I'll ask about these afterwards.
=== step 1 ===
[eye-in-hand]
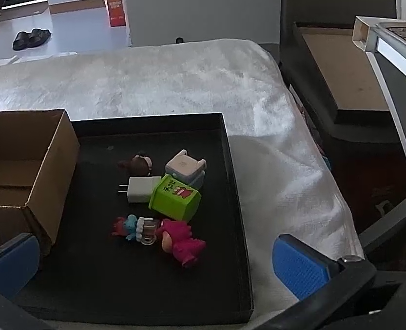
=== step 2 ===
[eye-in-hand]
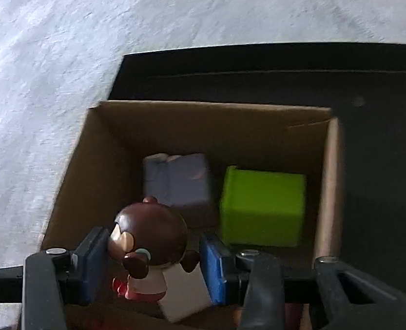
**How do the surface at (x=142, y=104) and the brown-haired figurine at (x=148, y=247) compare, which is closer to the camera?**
the brown-haired figurine at (x=148, y=247)

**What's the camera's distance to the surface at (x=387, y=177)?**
~23.7 centimeters

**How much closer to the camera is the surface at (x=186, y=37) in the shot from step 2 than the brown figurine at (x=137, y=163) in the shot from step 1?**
11.7 centimeters

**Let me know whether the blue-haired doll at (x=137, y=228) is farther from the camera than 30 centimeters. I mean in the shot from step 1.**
yes

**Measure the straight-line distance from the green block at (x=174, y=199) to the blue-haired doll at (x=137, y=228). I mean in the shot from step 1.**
~5.6 centimeters

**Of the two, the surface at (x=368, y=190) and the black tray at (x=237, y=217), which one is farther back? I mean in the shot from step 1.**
the surface at (x=368, y=190)

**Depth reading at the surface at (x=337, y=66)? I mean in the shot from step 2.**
~28.1 centimeters

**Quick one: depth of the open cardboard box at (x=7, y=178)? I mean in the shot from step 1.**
~48.0 centimeters

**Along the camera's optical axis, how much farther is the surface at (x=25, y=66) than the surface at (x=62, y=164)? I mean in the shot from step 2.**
~10.8 centimeters

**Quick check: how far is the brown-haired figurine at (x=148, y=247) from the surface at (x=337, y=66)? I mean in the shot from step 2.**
~23.6 centimeters

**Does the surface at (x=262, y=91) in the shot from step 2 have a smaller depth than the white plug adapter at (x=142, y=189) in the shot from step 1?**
yes

